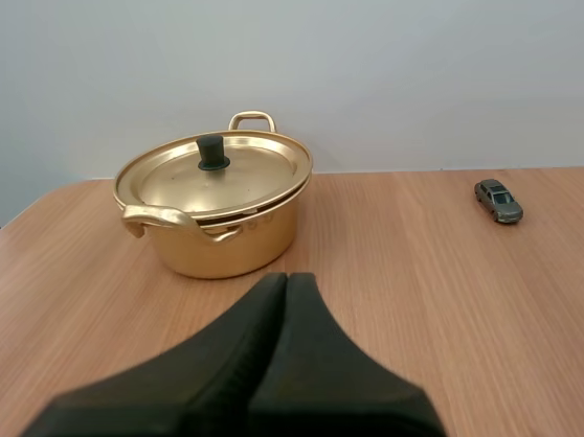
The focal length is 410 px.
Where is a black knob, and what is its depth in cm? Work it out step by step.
Position in the image: (211, 145)
Edge pixels: (212, 135), (214, 169)
Span in the image = sqrt((214 - 212)^2 + (169 - 135)^2) = 34 px
Actual span ≈ 3.0 cm
Depth = focal length * actual span / span in the image = 410 * 3.0 / 34 = 36.2 cm
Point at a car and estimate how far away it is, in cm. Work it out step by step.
Position in the image: (495, 198)
Edge pixels: (487, 210), (509, 192)
Span in the image = sqrt((509 - 487)^2 + (210 - 192)^2) = 28 px
Actual span ≈ 2.9 cm
Depth = focal length * actual span / span in the image = 410 * 2.9 / 28 = 42.5 cm
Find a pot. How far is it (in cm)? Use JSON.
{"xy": [214, 198], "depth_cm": 31.4}
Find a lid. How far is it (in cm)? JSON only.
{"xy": [234, 171], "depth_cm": 34.8}
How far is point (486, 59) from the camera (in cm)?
43.9
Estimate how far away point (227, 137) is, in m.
0.423
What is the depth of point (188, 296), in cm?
32.7
